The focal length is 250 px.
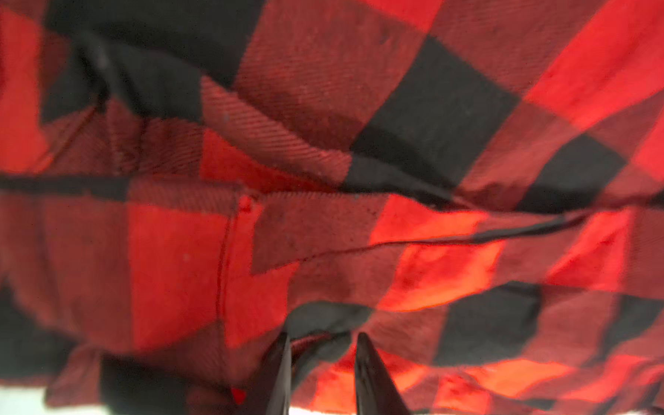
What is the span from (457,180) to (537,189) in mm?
36

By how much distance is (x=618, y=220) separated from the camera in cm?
10.4

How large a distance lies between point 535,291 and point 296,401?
115mm

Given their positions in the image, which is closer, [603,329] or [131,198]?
[131,198]

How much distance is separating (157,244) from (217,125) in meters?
0.035

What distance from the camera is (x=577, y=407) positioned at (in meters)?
0.159

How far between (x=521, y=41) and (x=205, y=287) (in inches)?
4.41

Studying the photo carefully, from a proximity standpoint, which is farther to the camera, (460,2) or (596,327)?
(596,327)

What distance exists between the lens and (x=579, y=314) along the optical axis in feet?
0.382

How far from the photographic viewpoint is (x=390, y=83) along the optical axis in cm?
7.1

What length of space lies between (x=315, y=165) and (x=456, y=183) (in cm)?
5.0

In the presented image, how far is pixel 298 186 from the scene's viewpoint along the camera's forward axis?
77 millimetres

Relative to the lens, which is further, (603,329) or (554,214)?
(603,329)

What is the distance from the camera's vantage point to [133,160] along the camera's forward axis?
6.7 centimetres

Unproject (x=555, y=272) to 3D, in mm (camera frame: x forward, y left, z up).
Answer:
(112, -97, -26)

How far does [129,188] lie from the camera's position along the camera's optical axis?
0.210ft

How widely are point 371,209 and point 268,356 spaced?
0.055 metres

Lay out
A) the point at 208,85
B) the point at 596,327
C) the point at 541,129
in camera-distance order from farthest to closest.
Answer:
the point at 596,327
the point at 541,129
the point at 208,85

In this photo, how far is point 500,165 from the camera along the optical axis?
0.086 m

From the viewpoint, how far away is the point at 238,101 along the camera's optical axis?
0.208 feet

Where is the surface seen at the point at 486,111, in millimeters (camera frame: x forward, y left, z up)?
(78, -47, 28)

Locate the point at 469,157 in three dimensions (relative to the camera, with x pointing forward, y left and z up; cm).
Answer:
(8.3, -4.5, 1.5)

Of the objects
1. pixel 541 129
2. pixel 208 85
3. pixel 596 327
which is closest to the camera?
pixel 208 85
